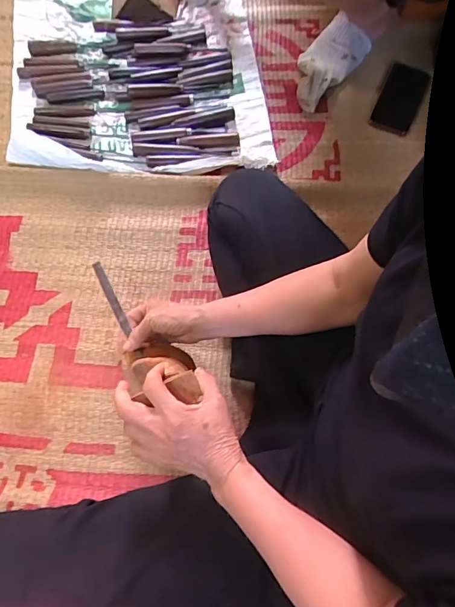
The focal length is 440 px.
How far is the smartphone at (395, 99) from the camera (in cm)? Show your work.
Edge pixels: (412, 67), (386, 131)
Actual size across the view ≈ 12.7 cm
Apparent size = √((412 - 386)² + (131 - 67)²) = 69 px
Distance = focal length × actual size / apparent size = 440 × 12.7 / 69 = 81.0 cm
